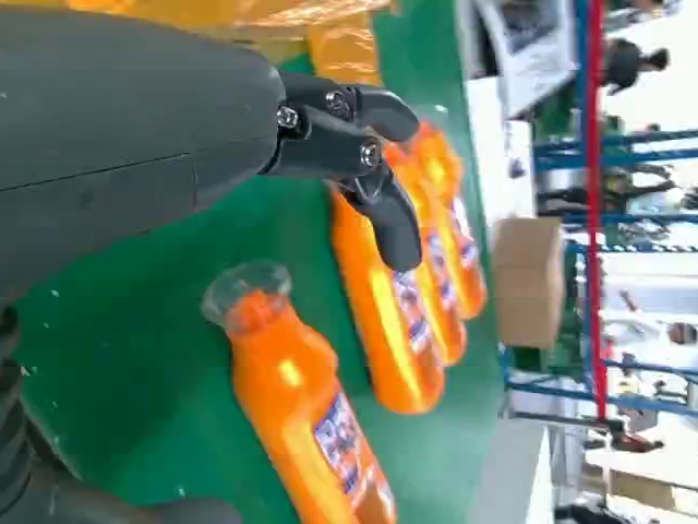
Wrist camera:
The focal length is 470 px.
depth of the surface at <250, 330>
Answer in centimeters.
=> 30 centimeters
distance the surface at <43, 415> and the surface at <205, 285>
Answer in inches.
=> 5 inches
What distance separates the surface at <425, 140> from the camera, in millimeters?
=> 530 millimeters
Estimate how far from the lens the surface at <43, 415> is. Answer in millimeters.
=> 218 millimeters
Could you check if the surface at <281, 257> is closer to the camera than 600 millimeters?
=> yes
